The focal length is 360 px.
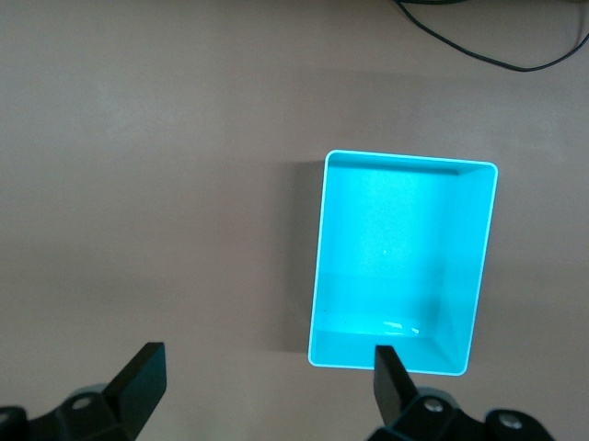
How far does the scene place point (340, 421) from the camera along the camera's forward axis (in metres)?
0.618

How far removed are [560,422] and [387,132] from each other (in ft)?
1.909

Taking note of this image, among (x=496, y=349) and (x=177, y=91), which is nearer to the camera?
(x=177, y=91)

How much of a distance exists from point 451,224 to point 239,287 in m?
0.357

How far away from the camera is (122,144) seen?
0.556 meters

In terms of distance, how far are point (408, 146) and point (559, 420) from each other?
1.779 ft

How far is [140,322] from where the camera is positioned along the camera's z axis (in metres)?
0.597

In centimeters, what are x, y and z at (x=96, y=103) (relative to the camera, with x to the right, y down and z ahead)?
(-31.1, -18.4, 54.7)

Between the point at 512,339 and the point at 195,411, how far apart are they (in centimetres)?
55.6

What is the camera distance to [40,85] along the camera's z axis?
0.544 metres

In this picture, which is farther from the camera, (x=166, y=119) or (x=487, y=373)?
(x=487, y=373)

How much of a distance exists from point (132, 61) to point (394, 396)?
0.591 m

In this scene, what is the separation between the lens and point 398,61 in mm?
536

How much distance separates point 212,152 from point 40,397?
0.525 m

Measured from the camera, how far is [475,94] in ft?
1.778

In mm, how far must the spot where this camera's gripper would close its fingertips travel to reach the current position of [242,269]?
426

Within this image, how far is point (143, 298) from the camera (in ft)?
1.938

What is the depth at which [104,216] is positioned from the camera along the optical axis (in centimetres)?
57.2

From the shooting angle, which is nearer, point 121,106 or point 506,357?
point 121,106

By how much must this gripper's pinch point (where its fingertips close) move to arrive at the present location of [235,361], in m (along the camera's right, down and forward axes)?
(-0.094, 0.179, 0.441)

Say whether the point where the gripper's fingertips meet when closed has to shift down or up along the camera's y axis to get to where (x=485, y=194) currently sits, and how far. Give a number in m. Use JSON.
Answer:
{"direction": "up", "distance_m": 0.098}

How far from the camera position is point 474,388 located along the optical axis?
60.5 centimetres

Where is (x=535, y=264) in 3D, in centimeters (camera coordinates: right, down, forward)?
(38.9, 6.9, 57.6)

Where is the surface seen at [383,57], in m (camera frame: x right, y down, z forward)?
(0.131, -0.249, 0.535)

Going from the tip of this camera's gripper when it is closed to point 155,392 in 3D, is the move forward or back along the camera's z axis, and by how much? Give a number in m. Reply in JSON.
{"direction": "back", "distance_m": 0.023}
